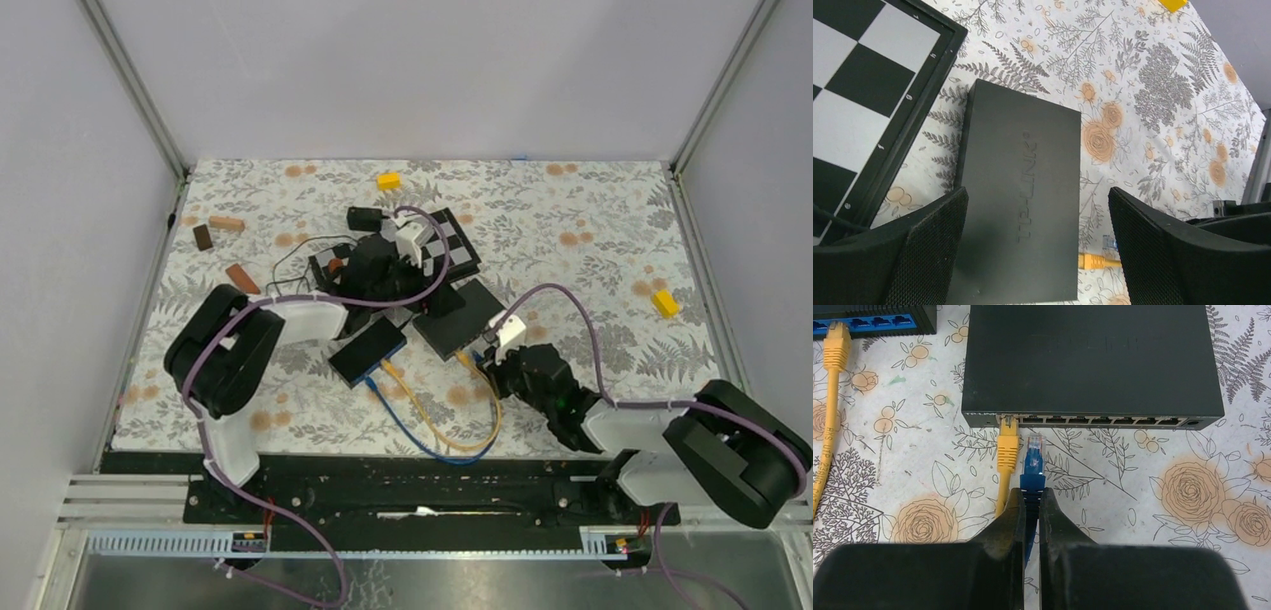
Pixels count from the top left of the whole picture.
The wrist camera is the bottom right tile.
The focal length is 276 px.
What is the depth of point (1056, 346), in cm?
17.5
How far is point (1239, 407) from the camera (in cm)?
19.2
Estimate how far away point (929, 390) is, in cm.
19.4
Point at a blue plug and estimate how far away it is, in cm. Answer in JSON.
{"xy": [1034, 454], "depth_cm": 14.2}
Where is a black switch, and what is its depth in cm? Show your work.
Position in the image: (1094, 362)
Opposite edges: (965, 367), (1216, 367)
Apparent size = 1216 − 965 = 251 px
Physical size ≈ 15.7 cm
Depth = focal length × physical size / apparent size = 276 × 15.7 / 251 = 17.3 cm
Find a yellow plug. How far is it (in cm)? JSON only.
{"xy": [1007, 440], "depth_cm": 16.6}
